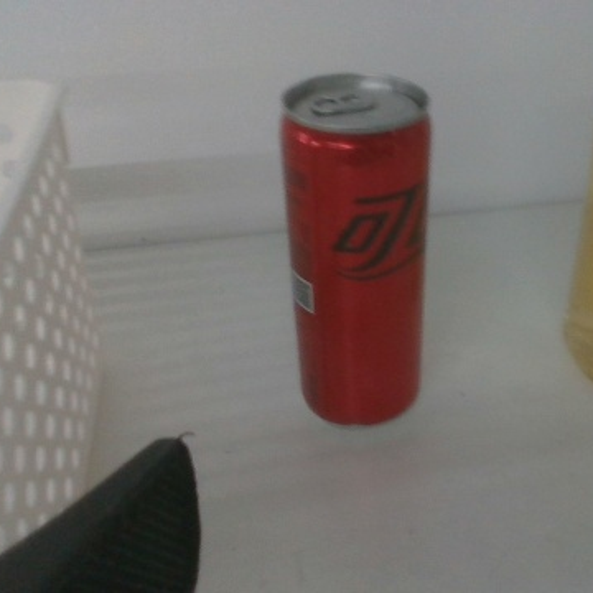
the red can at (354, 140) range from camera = 24.8 centimetres
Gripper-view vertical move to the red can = up
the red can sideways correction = left 1.8 centimetres
